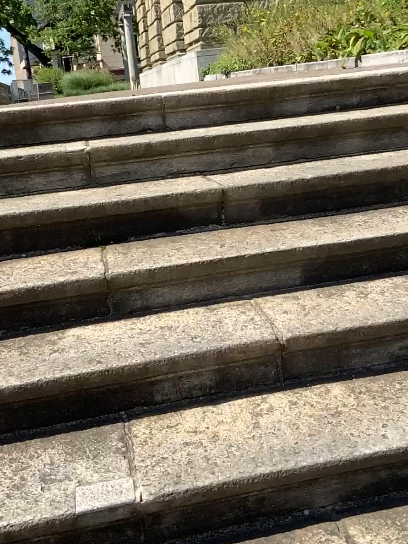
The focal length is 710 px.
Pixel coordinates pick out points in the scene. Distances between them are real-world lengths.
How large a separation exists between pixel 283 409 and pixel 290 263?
1.75 feet

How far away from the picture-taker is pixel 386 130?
2658mm

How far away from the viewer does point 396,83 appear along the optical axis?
9.39 feet

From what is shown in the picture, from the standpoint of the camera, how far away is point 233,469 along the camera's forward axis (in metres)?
1.48

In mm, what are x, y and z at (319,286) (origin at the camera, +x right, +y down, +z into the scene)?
(335, 41, 2045)

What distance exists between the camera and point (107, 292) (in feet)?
6.58

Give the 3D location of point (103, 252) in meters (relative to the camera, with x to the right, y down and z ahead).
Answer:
(-0.29, -0.06, 2.08)

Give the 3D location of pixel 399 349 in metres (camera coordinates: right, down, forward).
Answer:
(0.52, 0.20, 1.87)

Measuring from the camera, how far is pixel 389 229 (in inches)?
83.9

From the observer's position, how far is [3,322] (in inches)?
77.6

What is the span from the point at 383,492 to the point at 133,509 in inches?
21.2

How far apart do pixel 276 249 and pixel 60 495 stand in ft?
3.08

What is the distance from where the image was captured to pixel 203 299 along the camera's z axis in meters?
2.03

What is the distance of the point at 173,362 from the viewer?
173 cm

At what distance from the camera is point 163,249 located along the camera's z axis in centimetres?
207
